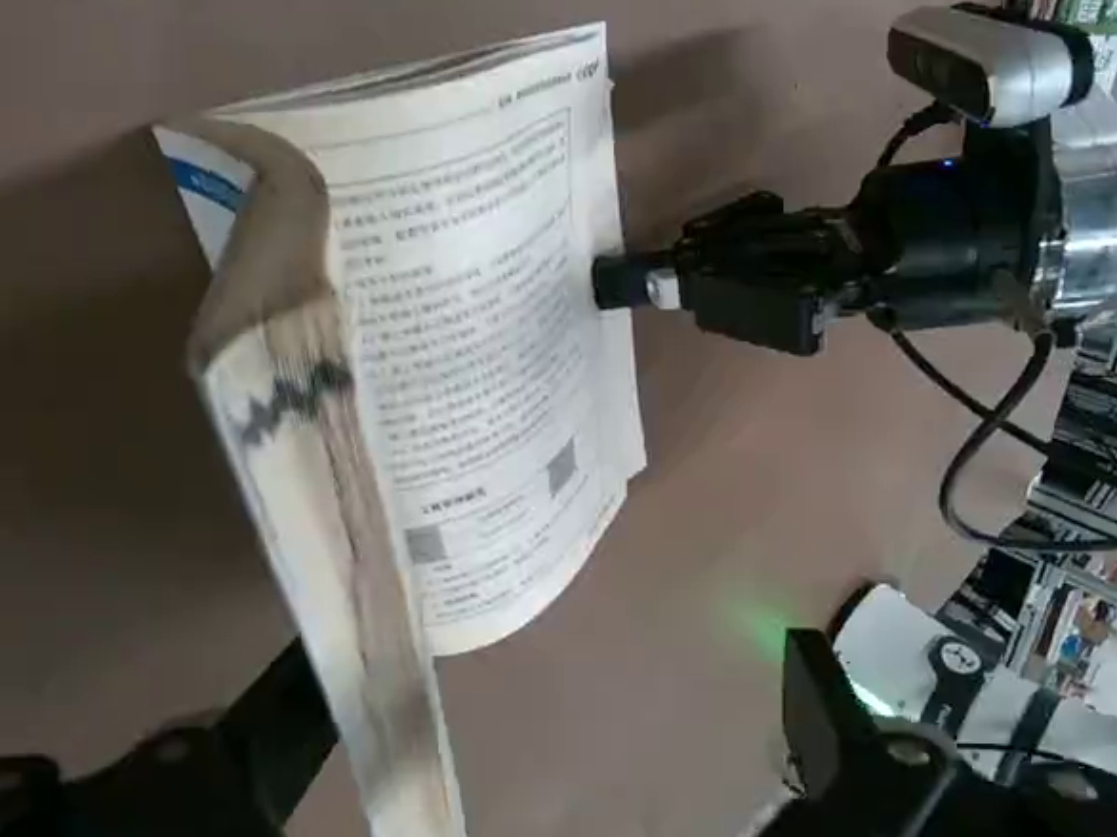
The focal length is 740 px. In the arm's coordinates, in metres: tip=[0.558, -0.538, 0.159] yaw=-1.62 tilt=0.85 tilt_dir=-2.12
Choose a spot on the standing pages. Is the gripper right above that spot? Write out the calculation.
Standing pages: at (342, 580)
Going straight down, the gripper lands at: (267, 391)
Gap right in the picture ≈ -0.043 m (as if seen from straight overhead; perspective puts the point's pixel right of the landing spot)
Gap up in the picture ≈ 0.046 m (as if seen from straight overhead; perspective puts the point's pixel below the landing spot)
Picture right, in the arm's axes = (cos(yaw), sin(yaw)) = (cos(-1.62), sin(-1.62)) = (-0.049, -0.999)
Picture up, in the arm's axes = (-sin(yaw), cos(yaw)) = (0.999, -0.049)
Move = gap right × picture right + gap up × picture up = -0.043 × (-0.049, -0.999) + 0.046 × (0.999, -0.049) = (0.048, 0.041) m
Goal = tip + move = (0.558, -0.538) + (0.048, 0.041) = (0.606, -0.497) m
Distance to move = √(0.048² + 0.041²) = 0.063 m
Lined up (within 0.02 m)? 0.063 ≥ 0.02, so no
